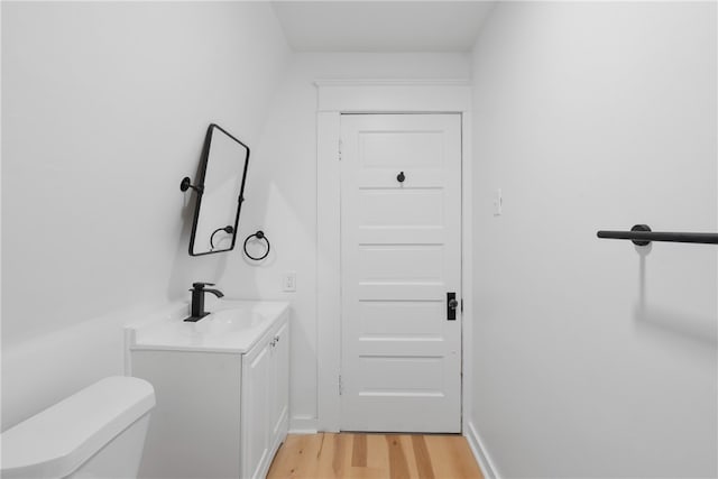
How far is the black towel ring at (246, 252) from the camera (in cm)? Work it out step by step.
Opposite edges: (256, 230), (256, 261)
Actual size ~ 19.6 cm
Size in the image = 261 - 230 = 31 px
Focal length ~ 350 px
Distance = focal length * actual size / size in the image = 350 * 19.6 / 31 = 221.3 cm
